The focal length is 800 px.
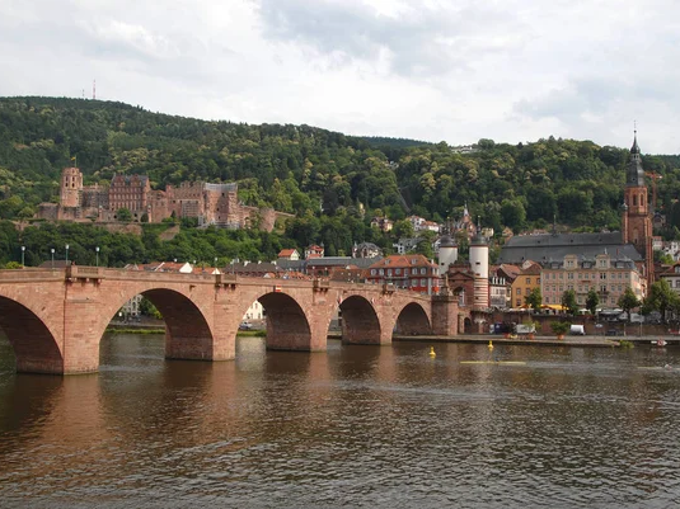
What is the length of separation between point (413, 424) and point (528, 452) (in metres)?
6.44

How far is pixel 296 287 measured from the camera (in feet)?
214

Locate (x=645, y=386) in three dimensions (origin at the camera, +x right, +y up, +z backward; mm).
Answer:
(18608, -8068, -48668)

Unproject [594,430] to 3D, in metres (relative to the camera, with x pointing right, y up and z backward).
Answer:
(10.93, -7.60, -34.34)

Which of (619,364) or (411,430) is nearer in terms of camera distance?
(411,430)

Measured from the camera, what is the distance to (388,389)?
46800 millimetres

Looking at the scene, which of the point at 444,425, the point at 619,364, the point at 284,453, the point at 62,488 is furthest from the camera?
the point at 619,364

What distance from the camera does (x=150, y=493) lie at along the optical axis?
2404 centimetres

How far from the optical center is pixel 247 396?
42189 millimetres

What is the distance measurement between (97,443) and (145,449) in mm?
2160

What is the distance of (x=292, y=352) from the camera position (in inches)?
2712

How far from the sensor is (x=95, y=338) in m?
45.3

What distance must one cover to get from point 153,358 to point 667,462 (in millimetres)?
41967

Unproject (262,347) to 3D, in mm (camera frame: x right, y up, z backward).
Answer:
(-7309, -8756, -75895)

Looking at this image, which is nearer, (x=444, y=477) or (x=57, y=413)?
(x=444, y=477)

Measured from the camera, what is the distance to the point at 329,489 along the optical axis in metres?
24.9

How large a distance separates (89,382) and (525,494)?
26.9m

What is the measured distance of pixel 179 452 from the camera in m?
29.2

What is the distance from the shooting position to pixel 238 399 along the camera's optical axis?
4123 centimetres

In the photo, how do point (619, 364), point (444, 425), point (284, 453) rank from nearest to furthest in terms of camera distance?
point (284, 453) < point (444, 425) < point (619, 364)

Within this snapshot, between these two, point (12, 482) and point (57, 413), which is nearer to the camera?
point (12, 482)

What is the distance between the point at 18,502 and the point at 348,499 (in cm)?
946

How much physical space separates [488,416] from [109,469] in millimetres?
18133
